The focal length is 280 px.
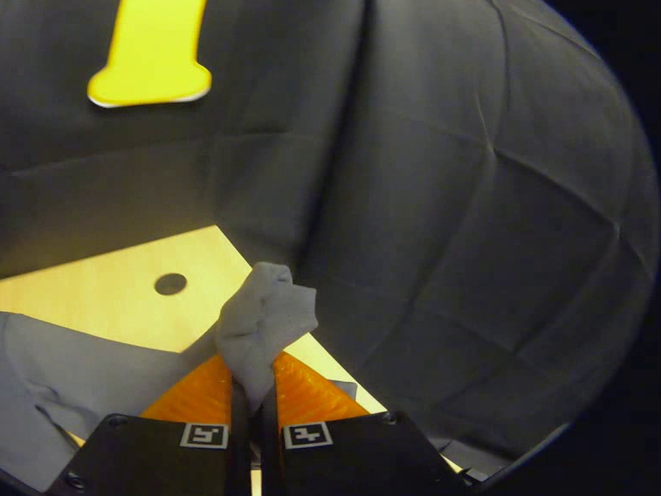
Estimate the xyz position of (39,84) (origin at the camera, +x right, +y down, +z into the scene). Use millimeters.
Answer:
(-325, -230, 125)

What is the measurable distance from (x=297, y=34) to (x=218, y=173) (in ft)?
1.082

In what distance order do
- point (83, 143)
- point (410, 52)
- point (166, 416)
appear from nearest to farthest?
point (166, 416)
point (83, 143)
point (410, 52)

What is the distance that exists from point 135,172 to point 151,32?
25.0 cm

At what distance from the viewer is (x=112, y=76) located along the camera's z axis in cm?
19.9

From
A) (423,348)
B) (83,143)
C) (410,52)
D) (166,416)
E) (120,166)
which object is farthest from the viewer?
(423,348)

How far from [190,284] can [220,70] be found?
1.274 ft

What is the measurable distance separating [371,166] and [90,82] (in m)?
0.486

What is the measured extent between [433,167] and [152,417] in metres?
0.526

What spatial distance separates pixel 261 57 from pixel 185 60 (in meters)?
0.131

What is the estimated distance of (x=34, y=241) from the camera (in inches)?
10.07

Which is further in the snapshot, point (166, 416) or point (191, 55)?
point (191, 55)

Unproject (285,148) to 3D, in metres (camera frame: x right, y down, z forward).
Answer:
(-0.079, -0.220, 0.505)

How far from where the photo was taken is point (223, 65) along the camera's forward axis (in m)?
0.305

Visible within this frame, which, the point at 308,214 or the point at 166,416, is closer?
the point at 166,416

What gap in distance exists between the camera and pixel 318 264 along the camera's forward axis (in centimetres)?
62.4

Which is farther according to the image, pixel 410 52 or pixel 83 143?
pixel 410 52

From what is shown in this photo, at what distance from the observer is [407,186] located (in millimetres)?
494

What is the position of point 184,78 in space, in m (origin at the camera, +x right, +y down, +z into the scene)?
(-0.181, -0.269, 0.273)

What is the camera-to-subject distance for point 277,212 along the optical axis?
0.581m

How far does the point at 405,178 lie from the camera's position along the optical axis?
1.605ft

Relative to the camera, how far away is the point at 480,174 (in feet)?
1.454

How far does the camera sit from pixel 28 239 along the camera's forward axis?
24.3cm
